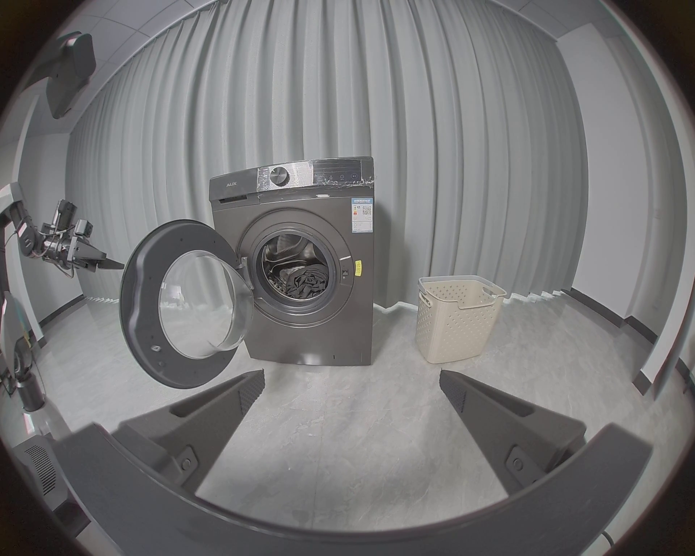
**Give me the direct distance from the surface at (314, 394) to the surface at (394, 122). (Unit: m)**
1.413 m

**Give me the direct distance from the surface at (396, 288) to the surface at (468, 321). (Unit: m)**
0.588 m

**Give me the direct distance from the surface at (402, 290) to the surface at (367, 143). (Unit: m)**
0.961 m

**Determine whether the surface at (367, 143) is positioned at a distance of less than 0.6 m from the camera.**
No

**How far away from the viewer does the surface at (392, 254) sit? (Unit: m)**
1.168 m

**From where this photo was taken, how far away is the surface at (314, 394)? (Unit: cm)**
68.4 cm

